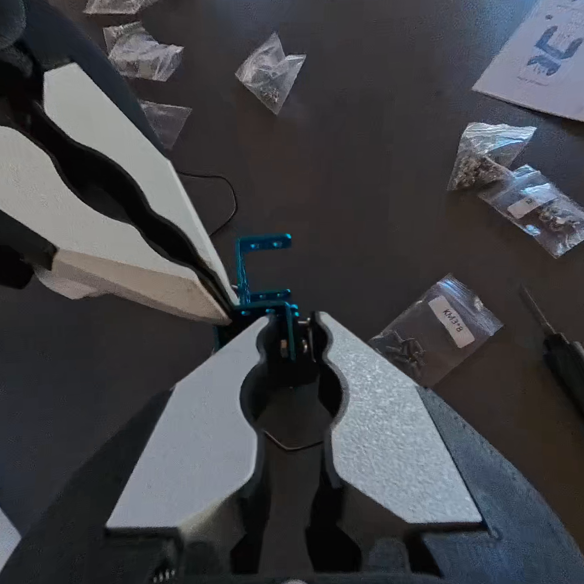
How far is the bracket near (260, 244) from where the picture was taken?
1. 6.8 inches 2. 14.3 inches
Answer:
1
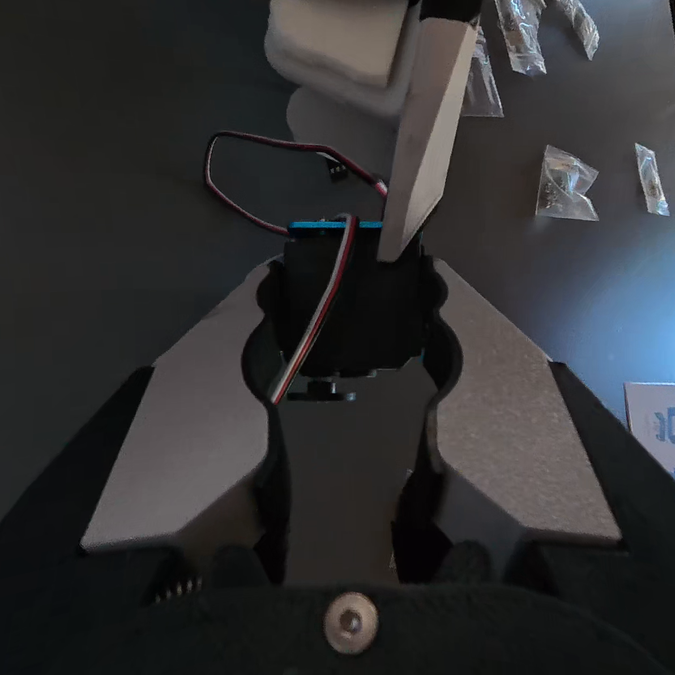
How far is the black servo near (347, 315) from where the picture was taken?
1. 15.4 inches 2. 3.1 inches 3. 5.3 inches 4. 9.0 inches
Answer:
3
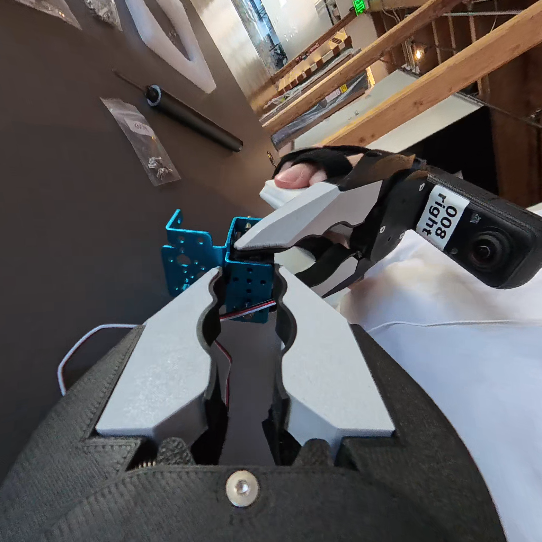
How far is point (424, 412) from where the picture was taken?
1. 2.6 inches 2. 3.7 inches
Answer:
1
